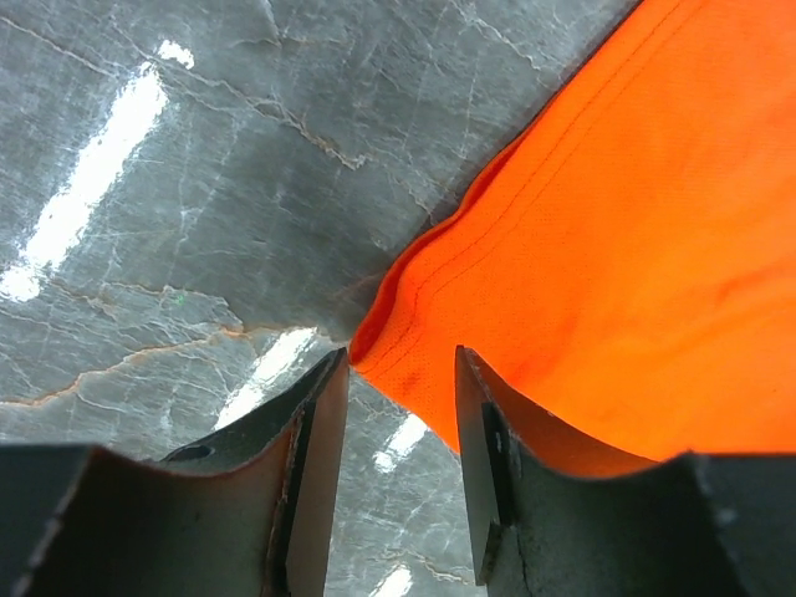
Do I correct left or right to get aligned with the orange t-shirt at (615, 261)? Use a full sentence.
With the gripper as reference, the orange t-shirt at (615, 261) sits to the right.
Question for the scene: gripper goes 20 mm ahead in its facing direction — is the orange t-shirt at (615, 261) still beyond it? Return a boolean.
true
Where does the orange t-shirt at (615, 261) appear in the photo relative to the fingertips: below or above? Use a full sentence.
In the photo, the orange t-shirt at (615, 261) is above the fingertips.
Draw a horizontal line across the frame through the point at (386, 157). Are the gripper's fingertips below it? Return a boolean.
True.
